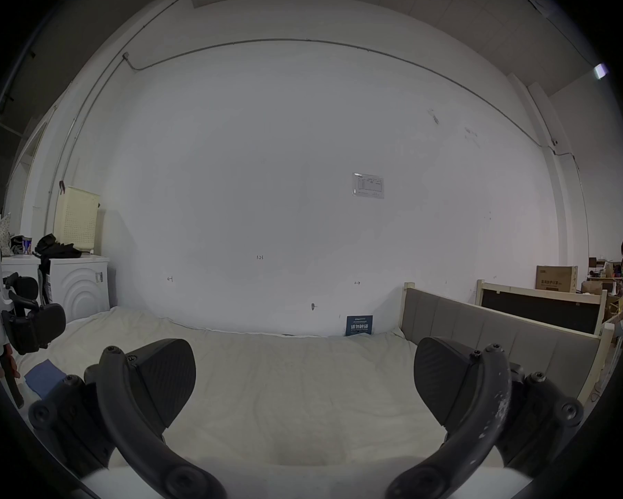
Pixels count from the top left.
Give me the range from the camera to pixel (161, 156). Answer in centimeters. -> 110.9cm.
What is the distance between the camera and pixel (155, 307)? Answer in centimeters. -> 108.0cm.
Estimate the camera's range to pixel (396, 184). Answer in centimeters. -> 125.2cm.
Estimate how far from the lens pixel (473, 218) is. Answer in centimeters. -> 131.1cm.
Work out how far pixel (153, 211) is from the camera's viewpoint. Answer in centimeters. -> 110.0cm.
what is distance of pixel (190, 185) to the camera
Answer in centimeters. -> 113.0cm.
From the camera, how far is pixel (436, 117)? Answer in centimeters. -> 131.4cm.
